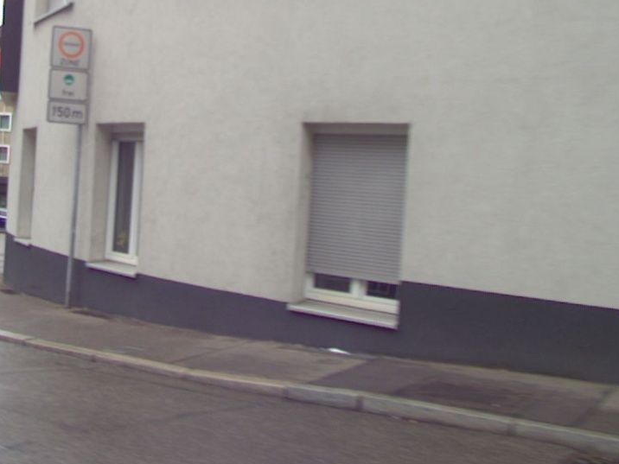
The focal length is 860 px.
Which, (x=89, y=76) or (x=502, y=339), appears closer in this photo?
(x=502, y=339)

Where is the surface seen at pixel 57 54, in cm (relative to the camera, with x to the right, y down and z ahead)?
(-357, -249, 1189)

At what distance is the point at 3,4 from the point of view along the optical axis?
15.7 meters

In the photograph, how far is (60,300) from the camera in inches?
506

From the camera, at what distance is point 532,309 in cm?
854

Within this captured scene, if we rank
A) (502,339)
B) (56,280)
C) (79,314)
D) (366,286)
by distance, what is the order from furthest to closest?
(56,280) > (79,314) > (366,286) > (502,339)

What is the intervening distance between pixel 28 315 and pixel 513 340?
6092 mm

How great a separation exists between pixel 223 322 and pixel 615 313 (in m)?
4.17

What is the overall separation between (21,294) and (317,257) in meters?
6.23

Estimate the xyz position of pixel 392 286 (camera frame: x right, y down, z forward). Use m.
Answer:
(0.86, 0.57, 9.96)

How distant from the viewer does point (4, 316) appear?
11209 millimetres

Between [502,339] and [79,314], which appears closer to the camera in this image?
[502,339]

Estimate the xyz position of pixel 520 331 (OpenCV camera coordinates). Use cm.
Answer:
(186, 88, 859)

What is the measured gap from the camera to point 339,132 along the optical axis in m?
9.76

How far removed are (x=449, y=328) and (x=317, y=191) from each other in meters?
2.05

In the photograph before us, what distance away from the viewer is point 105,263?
485 inches

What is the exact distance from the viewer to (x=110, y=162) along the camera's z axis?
1222 cm

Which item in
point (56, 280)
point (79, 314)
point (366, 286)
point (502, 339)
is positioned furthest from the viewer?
point (56, 280)

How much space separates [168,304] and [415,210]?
356 centimetres

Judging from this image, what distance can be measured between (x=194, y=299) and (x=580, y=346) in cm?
431

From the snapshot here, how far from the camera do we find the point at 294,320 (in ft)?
32.0

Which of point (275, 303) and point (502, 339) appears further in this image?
point (275, 303)

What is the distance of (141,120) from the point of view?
38.5 ft
